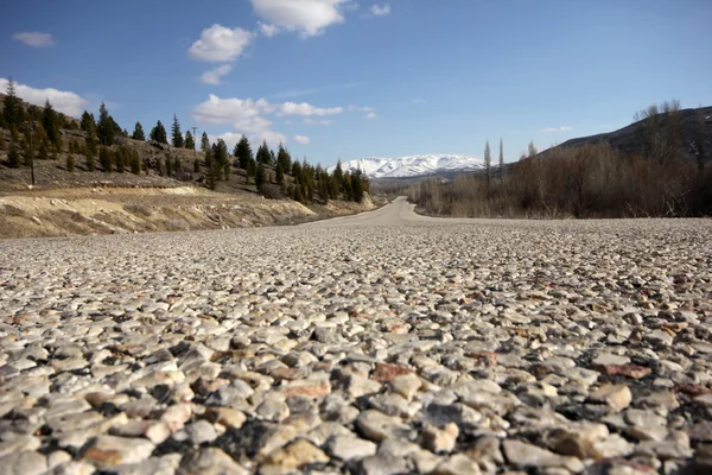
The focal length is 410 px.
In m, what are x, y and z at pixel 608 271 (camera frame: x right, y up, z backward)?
(3.56, -0.48, -5.79)

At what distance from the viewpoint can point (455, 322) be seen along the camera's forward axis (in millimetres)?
3447

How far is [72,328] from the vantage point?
3.42 meters

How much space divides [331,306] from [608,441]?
110 inches

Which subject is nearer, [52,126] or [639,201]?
[639,201]

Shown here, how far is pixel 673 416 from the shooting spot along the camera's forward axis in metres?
1.81

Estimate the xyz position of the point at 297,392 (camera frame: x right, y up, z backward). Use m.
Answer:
(-0.30, -0.79, -2.09)

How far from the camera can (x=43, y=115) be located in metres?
63.4

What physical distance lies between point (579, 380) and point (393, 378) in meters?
1.00

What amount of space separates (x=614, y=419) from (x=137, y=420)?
208cm

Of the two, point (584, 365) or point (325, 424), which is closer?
point (325, 424)

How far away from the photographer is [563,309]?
3.77 metres

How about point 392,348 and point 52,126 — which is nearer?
point 392,348

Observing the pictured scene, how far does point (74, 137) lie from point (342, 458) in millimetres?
77732

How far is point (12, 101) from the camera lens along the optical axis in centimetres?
7081

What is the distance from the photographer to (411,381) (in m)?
2.17

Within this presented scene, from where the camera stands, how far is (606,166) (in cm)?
3300

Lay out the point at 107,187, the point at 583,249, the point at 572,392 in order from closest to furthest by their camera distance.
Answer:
the point at 572,392
the point at 583,249
the point at 107,187

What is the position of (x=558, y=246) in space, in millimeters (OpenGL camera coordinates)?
(4765, -210, -9648)

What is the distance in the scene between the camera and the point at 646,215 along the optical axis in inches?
1130

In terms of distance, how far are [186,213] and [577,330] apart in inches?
1221

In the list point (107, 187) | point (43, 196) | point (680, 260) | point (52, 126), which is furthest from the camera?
point (52, 126)

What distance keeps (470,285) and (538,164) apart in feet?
124
